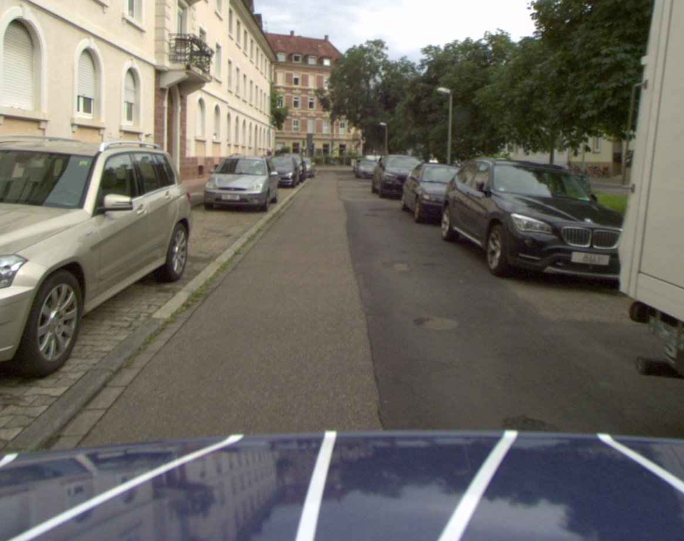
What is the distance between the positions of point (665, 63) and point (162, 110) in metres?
16.3

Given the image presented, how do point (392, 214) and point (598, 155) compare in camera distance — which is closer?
point (392, 214)

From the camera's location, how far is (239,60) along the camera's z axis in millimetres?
30706

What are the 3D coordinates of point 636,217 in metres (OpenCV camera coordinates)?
(1.66, -0.31, 3.05)

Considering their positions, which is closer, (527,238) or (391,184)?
(527,238)

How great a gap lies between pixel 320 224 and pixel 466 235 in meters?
4.95

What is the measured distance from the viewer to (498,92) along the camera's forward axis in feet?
64.7

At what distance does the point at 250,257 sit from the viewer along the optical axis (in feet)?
29.3

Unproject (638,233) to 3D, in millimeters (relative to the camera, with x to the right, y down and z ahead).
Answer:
(1644, -212, 3019)

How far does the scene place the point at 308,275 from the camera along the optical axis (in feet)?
24.3

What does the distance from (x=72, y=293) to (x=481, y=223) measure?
5.37 metres

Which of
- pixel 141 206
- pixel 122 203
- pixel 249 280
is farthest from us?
pixel 249 280

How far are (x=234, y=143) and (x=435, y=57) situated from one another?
14698 millimetres

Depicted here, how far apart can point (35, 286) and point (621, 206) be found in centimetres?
372

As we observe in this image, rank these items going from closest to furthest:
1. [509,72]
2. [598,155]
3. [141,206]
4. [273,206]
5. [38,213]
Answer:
1. [38,213]
2. [141,206]
3. [273,206]
4. [509,72]
5. [598,155]

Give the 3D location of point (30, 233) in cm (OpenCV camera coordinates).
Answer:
(-233, -28, 394)

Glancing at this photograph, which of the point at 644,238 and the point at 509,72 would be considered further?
the point at 509,72

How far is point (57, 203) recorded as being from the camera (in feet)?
20.4

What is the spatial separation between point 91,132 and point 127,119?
2983mm

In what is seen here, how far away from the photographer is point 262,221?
42.9ft

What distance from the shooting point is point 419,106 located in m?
35.4

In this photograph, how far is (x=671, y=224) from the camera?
2.74 metres

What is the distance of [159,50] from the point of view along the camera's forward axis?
15.5 metres
